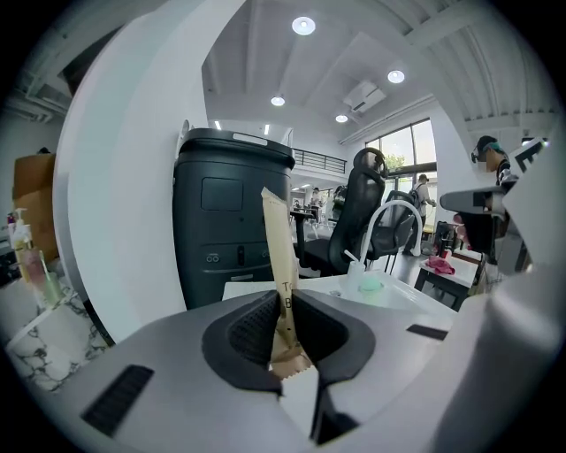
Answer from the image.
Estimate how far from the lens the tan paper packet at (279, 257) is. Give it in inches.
About 4.2 inches.
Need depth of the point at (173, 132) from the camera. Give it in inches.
About 11.0 inches.
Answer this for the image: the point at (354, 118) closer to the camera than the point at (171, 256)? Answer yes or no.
No.
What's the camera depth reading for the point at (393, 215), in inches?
About 40.4 inches.
